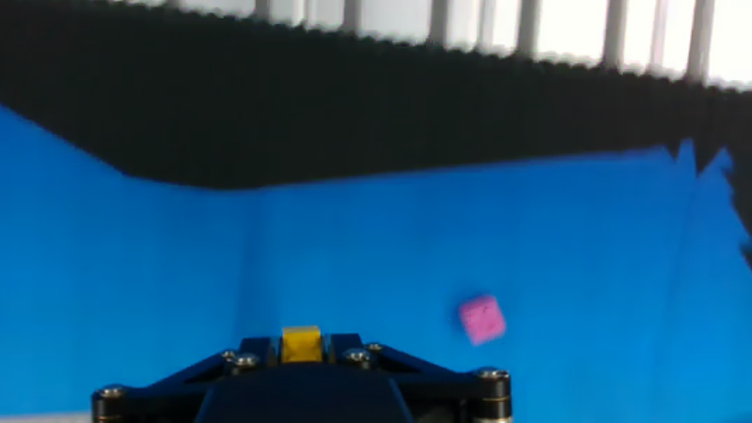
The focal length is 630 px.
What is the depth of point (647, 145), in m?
0.30
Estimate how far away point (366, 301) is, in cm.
31.0
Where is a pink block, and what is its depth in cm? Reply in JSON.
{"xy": [481, 315], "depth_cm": 31.2}
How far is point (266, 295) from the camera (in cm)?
30.8
